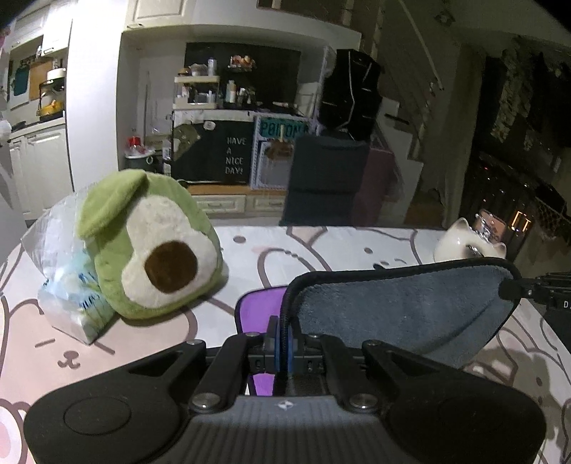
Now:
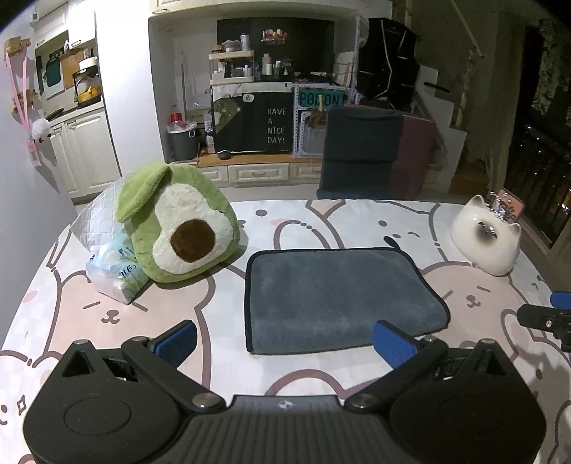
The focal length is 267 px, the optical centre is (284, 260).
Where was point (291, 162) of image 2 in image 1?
[248, 194]
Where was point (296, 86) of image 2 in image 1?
[258, 115]
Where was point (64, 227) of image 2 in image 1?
[15, 246]
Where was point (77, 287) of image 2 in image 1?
[28, 320]
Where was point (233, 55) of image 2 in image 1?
[199, 79]
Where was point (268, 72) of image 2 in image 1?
[232, 100]
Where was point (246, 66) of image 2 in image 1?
[210, 92]
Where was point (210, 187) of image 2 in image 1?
[191, 203]
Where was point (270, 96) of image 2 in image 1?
[231, 125]
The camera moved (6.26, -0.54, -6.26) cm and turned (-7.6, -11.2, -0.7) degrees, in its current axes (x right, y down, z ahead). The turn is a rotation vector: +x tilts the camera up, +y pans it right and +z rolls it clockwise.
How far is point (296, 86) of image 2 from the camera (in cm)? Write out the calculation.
Match in image 1: (258, 115)
Lens distortion: too large to triangulate
Depth by eye ≈ 163.9 cm
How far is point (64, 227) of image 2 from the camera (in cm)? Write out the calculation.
Match in image 1: (15, 246)
Lens distortion: too large to triangulate
Depth by eye ≈ 82.4 cm
